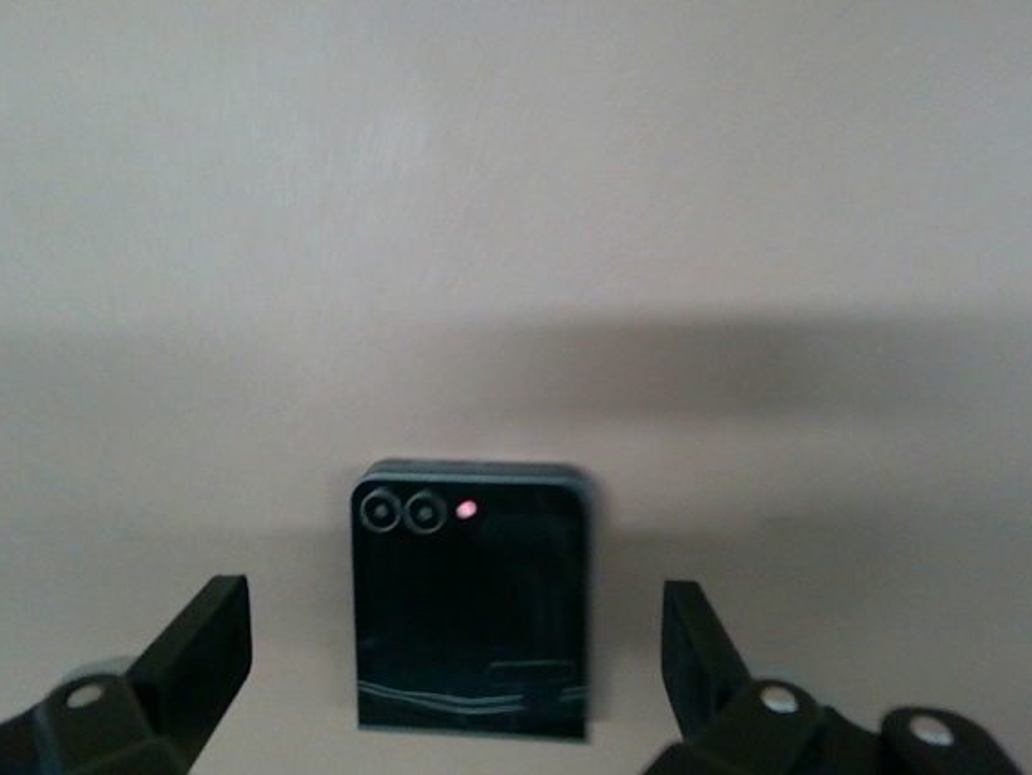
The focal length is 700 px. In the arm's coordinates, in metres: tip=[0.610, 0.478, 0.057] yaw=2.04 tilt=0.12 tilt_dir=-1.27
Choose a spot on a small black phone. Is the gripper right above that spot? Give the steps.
Small black phone: pixel (470, 552)
Where the gripper would land: (488, 529)
Offset right in the picture ≈ -0.006 m
Offset up in the picture ≈ -0.007 m
Picture right, in the arm's axes = (cos(yaw), sin(yaw)) = (cos(2.04), sin(2.04)) = (-0.452, 0.892)
Picture up, in the arm's axes = (-sin(yaw), cos(yaw)) = (-0.892, -0.452)
Move = offset right × picture right + offset up × picture up = -0.006 × (-0.452, 0.892) + (-0.007) × (-0.892, -0.452) = (0.009, -0.002) m
Goal = tip + move = (0.610, 0.478) + (0.009, -0.002) = (0.619, 0.476) m
Distance to move = √(0.009² + (-0.002)²) = 0.009 m
Lined up (within 0.02 m)? 0.009 < 0.02, so yes
